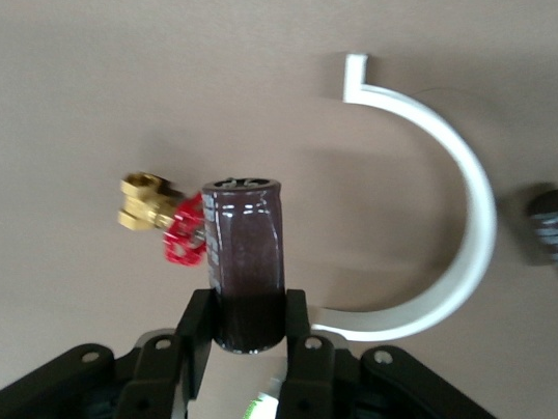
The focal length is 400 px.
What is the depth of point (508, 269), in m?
0.25
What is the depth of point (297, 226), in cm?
27.4
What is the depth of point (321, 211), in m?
0.27
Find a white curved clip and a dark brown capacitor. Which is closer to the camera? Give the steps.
White curved clip: pixel (425, 310), depth ≈ 24.8 cm
Dark brown capacitor: pixel (241, 206), depth ≈ 13.6 cm
Comparison: 13.6 < 24.8
Answer: dark brown capacitor
